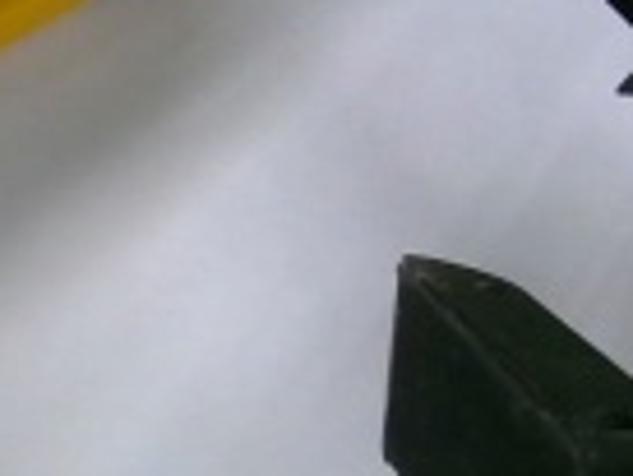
**Question:** Where along the depth axis is the point at x=612, y=348, counting from the camera (inches)? Return JSON.
**Answer:** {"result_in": 15.7}

**Question:** Does the point at x=621, y=205 lie farther from the camera than the point at x=122, y=450? Return JSON.
**Answer:** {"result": true}

**Question:** What is the true 3D distance from the point at x=71, y=140 to the point at x=492, y=94 (inches)? Return JSON.
**Answer:** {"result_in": 7.3}

**Question:** Quick sanity check: the point at x=492, y=94 more than 12 in out from the camera? Return JSON.
**Answer:** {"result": true}

**Question:** Along the viewing direction, how far away is the point at x=196, y=325 (inches)? Return JSON.
**Answer:** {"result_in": 12.2}

**Question:** Estimate the camera's range to the point at x=413, y=284. Measure in inches. Return JSON.
**Answer:** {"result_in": 3.8}

**Question:** Estimate the distance between the camera and the point at x=71, y=140. Measure in inches. Return JSON.
**Answer:** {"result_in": 12.4}

**Question:** Kindly provide the distance between the point at x=612, y=348 and the point at x=196, y=325. Measure in inches. Return JSON.
**Answer:** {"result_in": 6.6}

